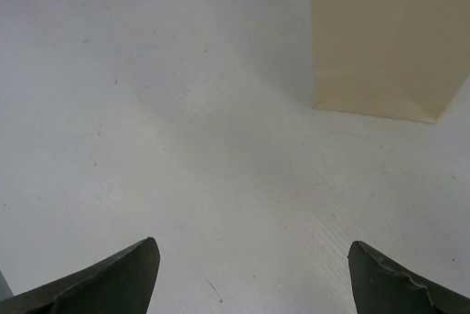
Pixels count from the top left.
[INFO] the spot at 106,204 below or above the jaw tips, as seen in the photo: above
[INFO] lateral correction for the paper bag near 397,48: right
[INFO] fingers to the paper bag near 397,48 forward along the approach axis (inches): 5.7
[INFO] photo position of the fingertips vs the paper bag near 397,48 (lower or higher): lower
